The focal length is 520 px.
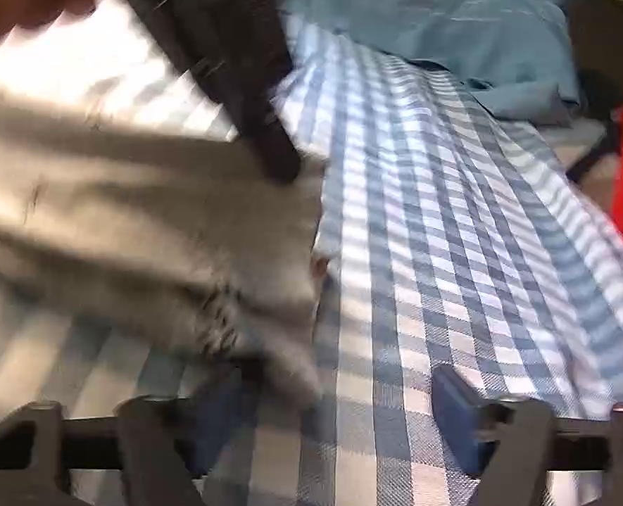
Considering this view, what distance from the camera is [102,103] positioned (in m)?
0.327

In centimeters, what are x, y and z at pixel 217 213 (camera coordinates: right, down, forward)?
(-4.0, -1.7, 22.3)

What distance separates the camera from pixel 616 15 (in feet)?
3.530

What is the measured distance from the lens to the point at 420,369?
0.786ft

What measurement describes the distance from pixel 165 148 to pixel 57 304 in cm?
8.3

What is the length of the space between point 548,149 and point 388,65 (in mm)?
292

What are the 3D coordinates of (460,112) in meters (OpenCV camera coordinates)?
(0.205, -0.196, 0.693)

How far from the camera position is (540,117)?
2.490 feet

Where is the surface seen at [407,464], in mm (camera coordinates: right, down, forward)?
(37, 82, 190)

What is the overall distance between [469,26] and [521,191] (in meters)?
0.617

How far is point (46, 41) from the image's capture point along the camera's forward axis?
38.1 cm

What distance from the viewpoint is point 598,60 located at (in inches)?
44.60

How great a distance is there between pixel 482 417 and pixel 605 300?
12.34 inches

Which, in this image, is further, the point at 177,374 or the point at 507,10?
the point at 507,10

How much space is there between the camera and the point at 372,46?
86.1 centimetres

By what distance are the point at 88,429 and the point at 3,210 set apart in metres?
0.156

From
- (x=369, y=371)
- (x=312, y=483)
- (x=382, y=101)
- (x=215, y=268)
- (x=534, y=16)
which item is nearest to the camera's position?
(x=312, y=483)

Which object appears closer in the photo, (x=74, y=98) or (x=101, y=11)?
(x=74, y=98)

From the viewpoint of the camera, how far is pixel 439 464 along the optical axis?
19.4 centimetres

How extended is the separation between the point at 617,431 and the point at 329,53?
0.682 m

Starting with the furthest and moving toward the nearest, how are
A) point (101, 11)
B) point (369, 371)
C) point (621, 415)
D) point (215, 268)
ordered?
1. point (101, 11)
2. point (369, 371)
3. point (215, 268)
4. point (621, 415)

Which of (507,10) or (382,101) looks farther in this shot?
(507,10)

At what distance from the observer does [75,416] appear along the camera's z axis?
15.1cm
